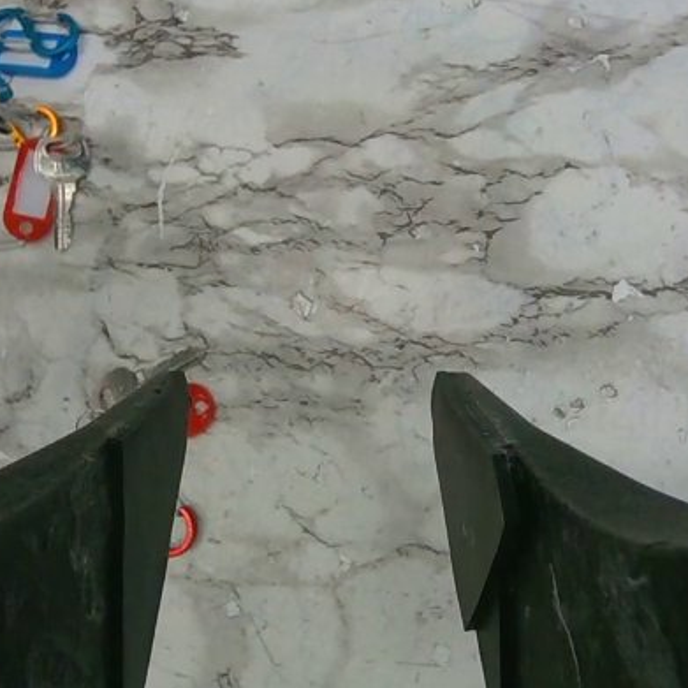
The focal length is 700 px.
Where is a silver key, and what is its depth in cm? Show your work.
Position in the image: (62, 162)
Edges: (61, 141), (61, 250)
Apparent size = 250 - 141 = 109 px
Physical size: about 5.1 cm
Distance from the camera = focal length * physical size / apparent size = 700 * 5.1 / 109 = 32.8 cm
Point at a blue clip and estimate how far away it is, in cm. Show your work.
Position in the image: (50, 39)
Edges: (28, 74), (32, 16)
Apparent size = sqrt((32 - 28)^2 + (74 - 16)^2) = 58 px
Physical size: about 2.9 cm
Distance from the camera = focal length * physical size / apparent size = 700 * 2.9 / 58 = 35.0 cm
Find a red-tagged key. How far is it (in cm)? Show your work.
Position in the image: (30, 208)
Edges: (29, 139), (29, 240)
Apparent size = 240 - 139 = 101 px
Physical size: about 4.6 cm
Distance from the camera = focal length * physical size / apparent size = 700 * 4.6 / 101 = 31.9 cm
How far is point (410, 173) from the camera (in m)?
0.280
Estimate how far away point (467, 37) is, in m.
0.282
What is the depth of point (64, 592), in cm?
8.0
